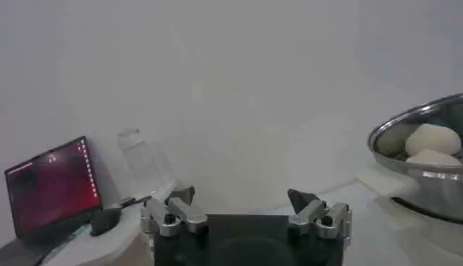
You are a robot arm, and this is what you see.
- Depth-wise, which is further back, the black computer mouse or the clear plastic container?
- The clear plastic container.
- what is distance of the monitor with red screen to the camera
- 82.0 centimetres.
